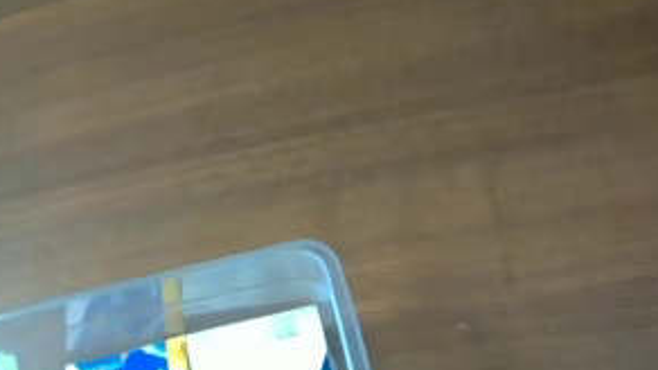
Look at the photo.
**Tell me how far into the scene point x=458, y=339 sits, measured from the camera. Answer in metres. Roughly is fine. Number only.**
0.46

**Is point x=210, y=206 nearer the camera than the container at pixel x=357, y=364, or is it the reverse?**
container at pixel x=357, y=364

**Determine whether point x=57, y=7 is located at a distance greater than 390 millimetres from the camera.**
yes

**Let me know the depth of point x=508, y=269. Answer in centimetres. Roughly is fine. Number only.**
48

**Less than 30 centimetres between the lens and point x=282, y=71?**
no

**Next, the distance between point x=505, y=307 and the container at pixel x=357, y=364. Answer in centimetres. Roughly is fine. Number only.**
10

